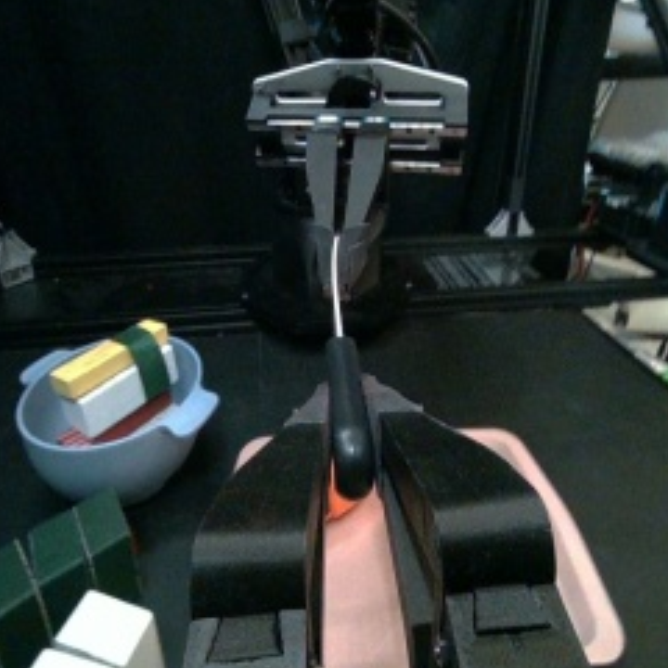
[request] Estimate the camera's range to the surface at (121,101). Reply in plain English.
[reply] Looking through the camera, the surface at (121,101) is about 693 mm away.
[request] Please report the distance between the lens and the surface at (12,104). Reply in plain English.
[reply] The z-distance from the camera to the surface at (12,104) is 680 mm.
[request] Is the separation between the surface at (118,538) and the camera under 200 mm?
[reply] no
